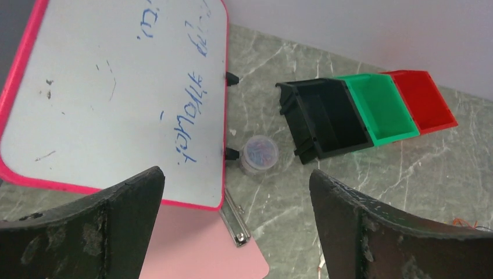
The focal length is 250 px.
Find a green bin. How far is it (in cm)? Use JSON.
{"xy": [387, 119], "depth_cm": 54.8}
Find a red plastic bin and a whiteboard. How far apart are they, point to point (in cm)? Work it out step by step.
Red plastic bin: at (427, 106), depth: about 57.9 cm
Whiteboard: at (117, 113), depth: about 23.8 cm
Offset across the image: about 54.7 cm
Depth offset = 57.9 - 23.8 = 34.1 cm
Straight-line distance = sqrt(offset across the image^2 + depth offset^2) = sqrt(54.7^2 + 34.1^2) = 64.5 cm
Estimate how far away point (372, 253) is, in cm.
7.5
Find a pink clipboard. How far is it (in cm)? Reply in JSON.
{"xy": [194, 252], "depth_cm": 38.8}
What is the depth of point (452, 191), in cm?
56.7
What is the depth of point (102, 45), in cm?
23.2
